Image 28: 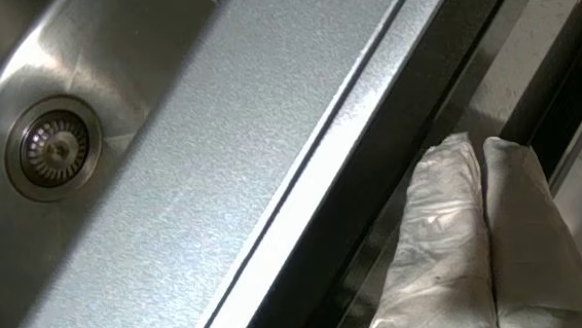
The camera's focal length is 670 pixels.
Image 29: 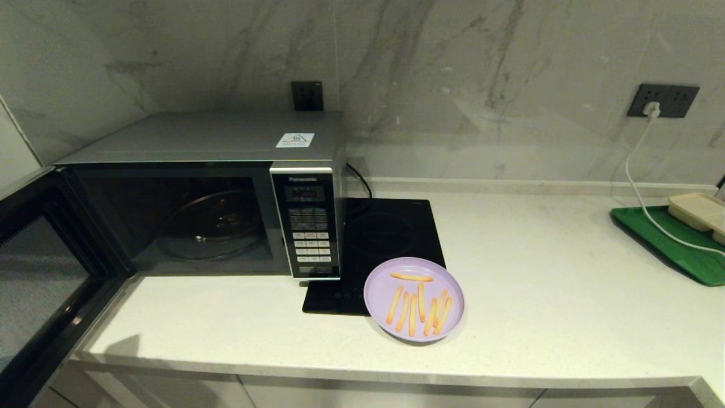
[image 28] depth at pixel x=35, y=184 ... 0.677 meters.
